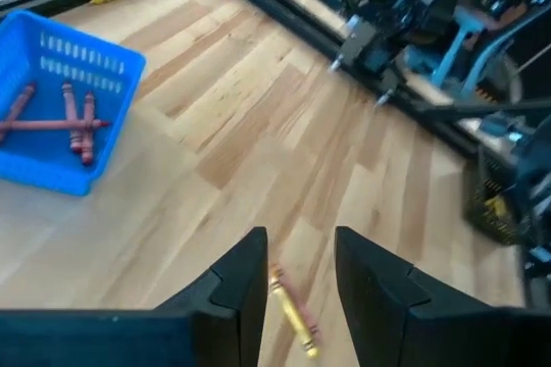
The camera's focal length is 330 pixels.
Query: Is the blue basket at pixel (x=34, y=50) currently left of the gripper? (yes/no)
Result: Yes
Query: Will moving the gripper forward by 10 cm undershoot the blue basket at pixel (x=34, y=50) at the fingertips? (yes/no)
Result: Yes
